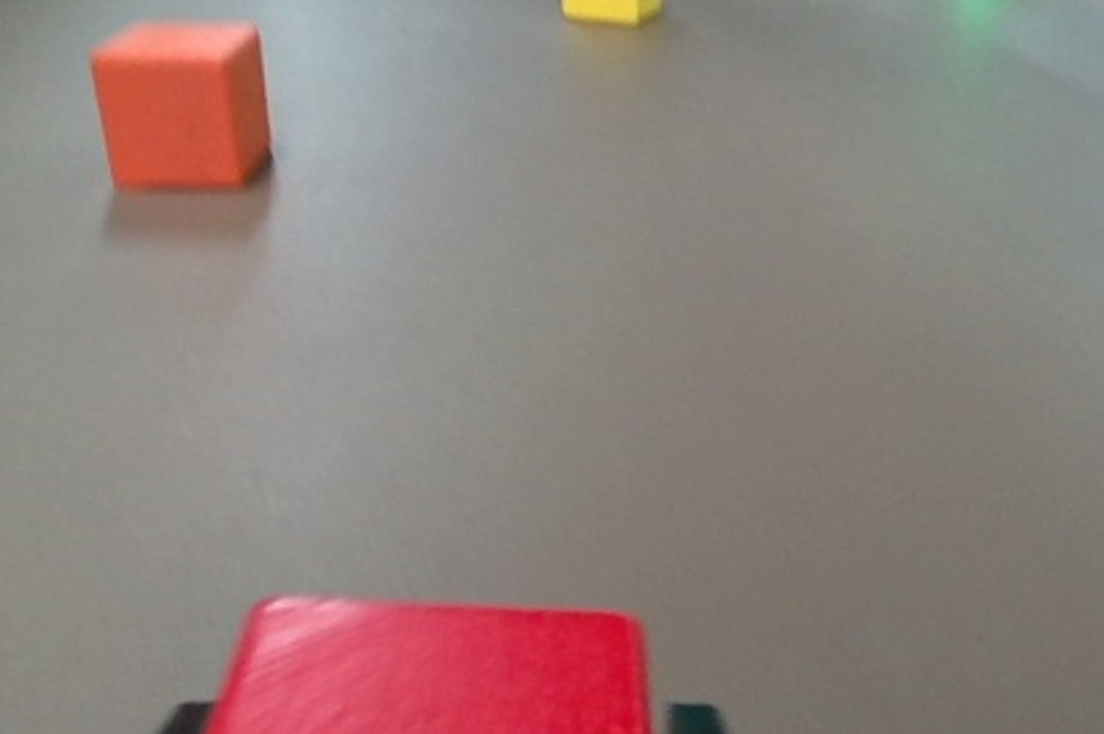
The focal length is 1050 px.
the orange cube at (182,95) how wide Answer: 6.0 centimeters
Depth reading at the orange cube at (182,95)? Answer: 37.0 centimeters
